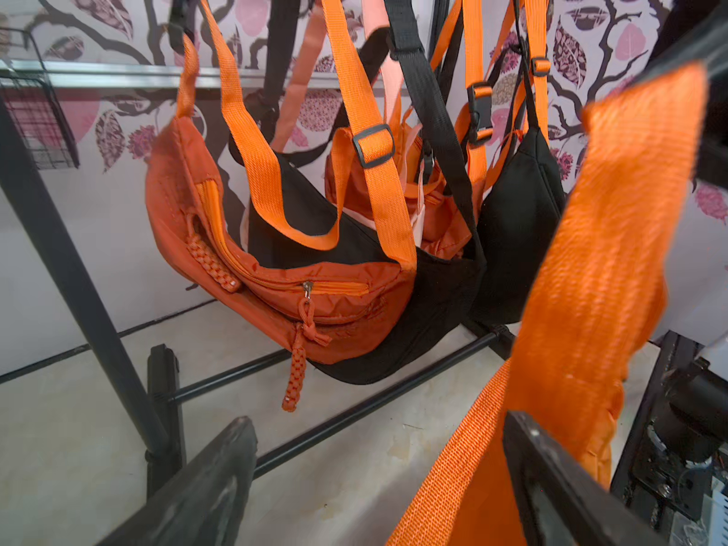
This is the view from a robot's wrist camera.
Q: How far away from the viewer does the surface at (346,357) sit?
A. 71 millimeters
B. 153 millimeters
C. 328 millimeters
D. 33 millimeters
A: C.
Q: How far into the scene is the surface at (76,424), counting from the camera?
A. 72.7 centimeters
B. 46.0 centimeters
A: B.
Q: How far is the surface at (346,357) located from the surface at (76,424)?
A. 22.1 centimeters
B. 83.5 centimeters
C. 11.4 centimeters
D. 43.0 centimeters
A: D.
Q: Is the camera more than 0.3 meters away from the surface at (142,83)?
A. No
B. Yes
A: B.
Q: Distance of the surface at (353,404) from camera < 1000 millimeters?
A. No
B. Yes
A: B.
